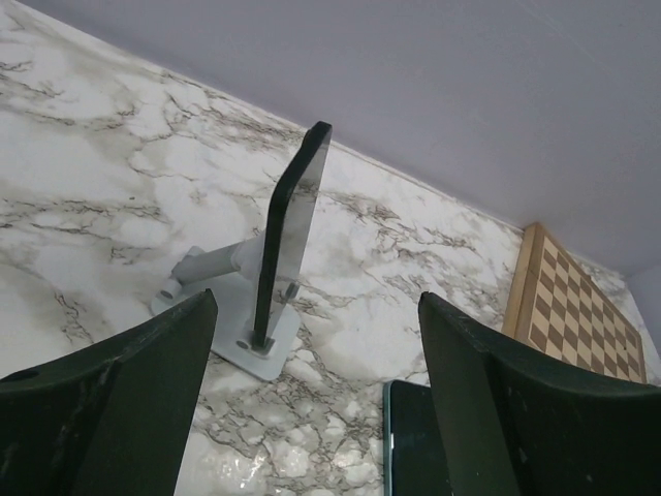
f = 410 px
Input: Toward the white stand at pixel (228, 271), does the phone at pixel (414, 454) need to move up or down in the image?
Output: Up.
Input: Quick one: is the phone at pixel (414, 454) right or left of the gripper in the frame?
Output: Right.
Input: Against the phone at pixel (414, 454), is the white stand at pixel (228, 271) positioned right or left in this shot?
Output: Left.
